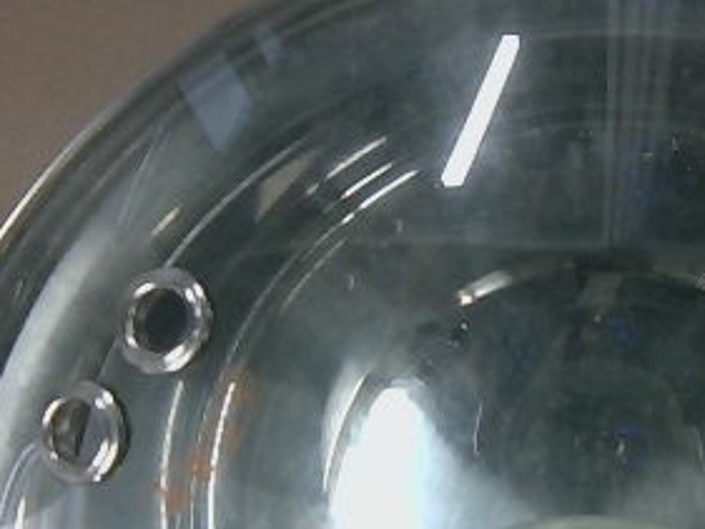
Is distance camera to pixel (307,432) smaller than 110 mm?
No
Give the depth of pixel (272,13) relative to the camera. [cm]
18.7 cm, roughly.
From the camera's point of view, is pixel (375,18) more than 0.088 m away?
Yes
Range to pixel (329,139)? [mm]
206 mm.
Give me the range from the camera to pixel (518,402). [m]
Estimated at 0.256 m.
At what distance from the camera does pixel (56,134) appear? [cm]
Close to 33.7 cm.
